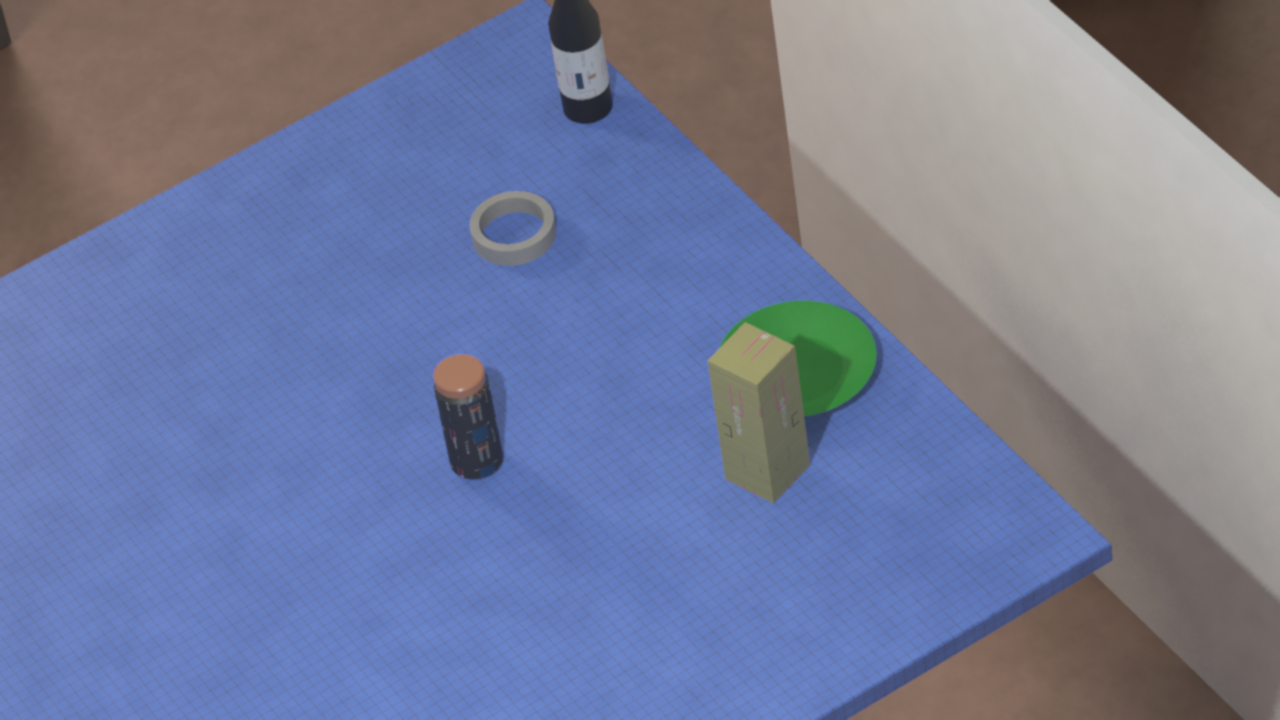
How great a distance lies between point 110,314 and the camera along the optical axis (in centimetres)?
559.8

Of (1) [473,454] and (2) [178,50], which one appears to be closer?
(1) [473,454]

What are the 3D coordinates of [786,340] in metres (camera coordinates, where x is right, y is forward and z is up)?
(0.164, 5.441, 0.022)

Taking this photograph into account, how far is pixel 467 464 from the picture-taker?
17.488 ft

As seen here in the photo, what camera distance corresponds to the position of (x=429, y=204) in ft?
18.58

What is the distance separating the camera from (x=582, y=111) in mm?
5713

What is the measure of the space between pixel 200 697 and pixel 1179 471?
4.200 ft

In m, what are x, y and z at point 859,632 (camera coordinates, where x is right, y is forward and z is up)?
(0.233, 5.140, -0.289)

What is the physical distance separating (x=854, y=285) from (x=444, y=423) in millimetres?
1207

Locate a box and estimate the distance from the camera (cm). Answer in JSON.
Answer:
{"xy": [759, 412], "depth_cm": 517.5}

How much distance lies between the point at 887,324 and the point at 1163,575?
1.934 feet

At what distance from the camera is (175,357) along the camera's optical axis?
18.169ft

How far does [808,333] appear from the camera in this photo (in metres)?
5.44

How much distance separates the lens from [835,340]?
17.810ft

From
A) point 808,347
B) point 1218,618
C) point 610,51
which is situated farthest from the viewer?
point 610,51

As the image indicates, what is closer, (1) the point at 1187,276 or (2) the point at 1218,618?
(1) the point at 1187,276

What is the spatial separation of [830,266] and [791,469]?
1175mm

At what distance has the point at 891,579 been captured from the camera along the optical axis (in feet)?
17.02
